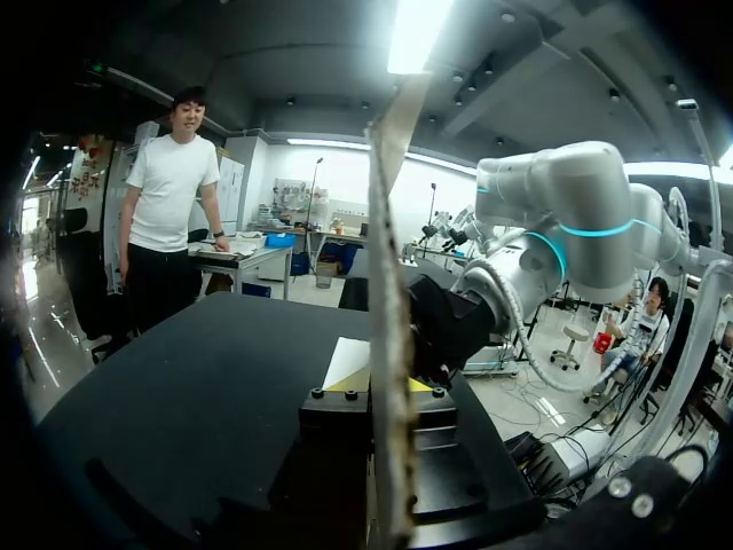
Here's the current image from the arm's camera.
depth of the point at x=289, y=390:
1.1 feet
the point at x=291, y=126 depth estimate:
11.9 feet
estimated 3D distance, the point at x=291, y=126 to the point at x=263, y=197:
5.0 feet
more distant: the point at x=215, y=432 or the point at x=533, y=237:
the point at x=533, y=237
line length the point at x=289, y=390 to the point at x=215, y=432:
0.5 feet
